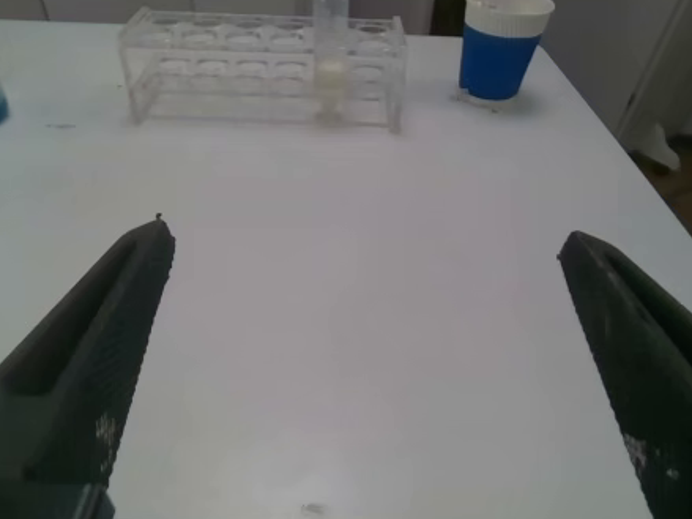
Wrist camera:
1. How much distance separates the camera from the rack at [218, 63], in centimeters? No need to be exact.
about 46 centimeters
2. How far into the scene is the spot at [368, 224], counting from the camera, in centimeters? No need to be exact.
about 36 centimeters
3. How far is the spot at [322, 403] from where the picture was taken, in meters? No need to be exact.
about 0.25 meters
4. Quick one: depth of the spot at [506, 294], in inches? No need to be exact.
about 12 inches
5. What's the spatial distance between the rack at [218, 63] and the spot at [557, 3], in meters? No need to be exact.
about 1.28 meters
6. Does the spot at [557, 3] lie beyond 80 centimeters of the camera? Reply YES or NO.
YES
